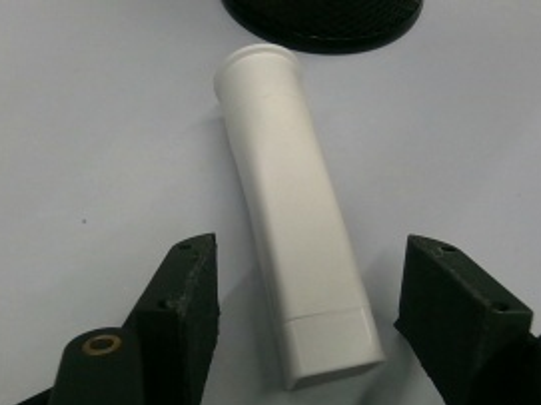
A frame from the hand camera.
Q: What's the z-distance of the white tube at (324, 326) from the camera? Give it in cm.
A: around 9.4 cm
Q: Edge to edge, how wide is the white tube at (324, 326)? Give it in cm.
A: around 2.2 cm
